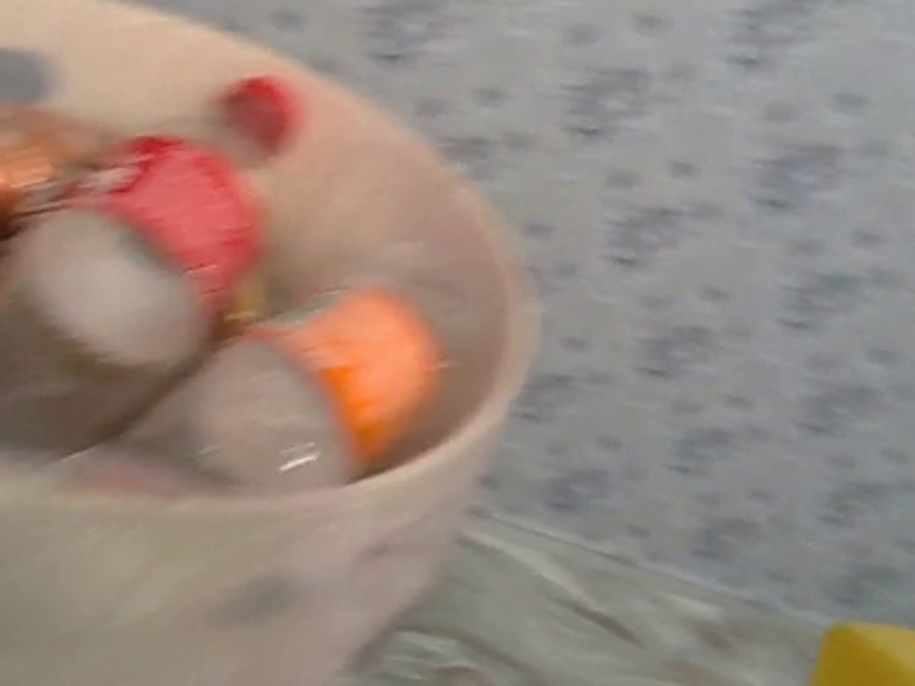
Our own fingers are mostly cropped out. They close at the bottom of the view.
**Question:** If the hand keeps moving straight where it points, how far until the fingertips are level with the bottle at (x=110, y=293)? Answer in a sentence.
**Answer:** That'd be 7.7 in.

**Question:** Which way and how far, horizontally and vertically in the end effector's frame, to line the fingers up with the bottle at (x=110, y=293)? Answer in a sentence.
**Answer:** Move the gripper 2.7 in left and 1.8 in down.

